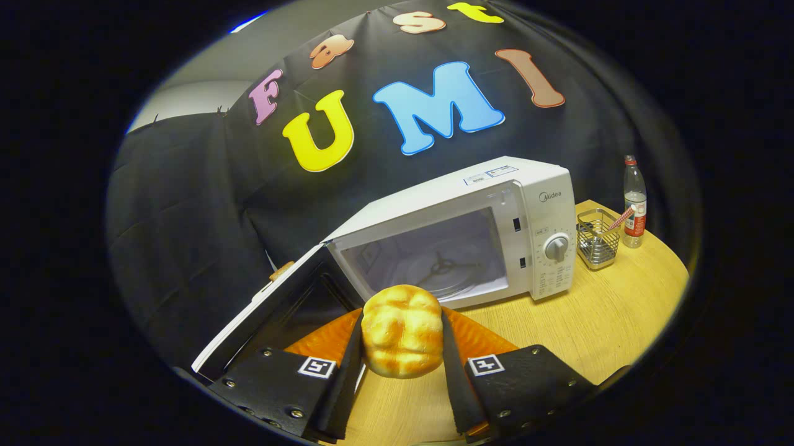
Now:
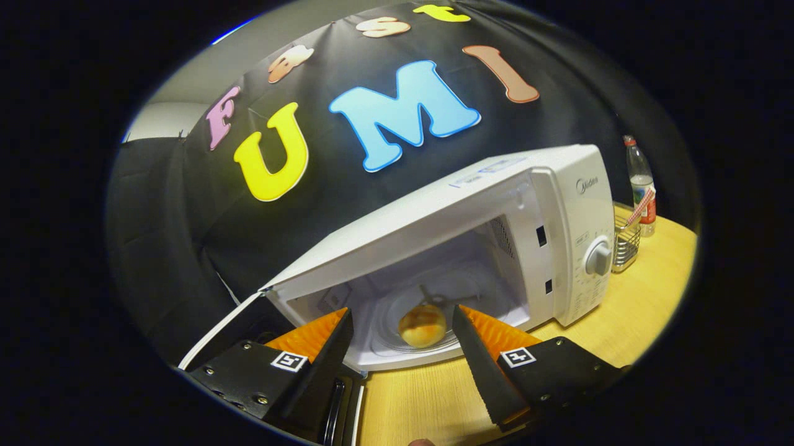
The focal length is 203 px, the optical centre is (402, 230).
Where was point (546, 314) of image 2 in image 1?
[522, 287]
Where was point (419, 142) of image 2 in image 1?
[449, 135]
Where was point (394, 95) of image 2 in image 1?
[431, 92]
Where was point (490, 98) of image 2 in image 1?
[516, 100]
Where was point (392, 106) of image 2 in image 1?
[428, 102]
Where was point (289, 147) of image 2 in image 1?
[337, 128]
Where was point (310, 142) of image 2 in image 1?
[355, 125]
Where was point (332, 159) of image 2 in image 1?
[374, 141]
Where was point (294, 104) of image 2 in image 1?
[340, 91]
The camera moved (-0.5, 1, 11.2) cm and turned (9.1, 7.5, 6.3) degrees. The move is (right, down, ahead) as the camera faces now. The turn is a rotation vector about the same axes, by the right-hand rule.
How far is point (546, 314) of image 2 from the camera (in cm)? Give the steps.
Same point in image 1: (522, 287)
Lens distortion: too large to triangulate
Estimated depth ≈ 18.3 cm
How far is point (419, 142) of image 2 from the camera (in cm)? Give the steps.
Same point in image 1: (449, 135)
Lens distortion: too large to triangulate
Estimated depth ≈ 46.6 cm
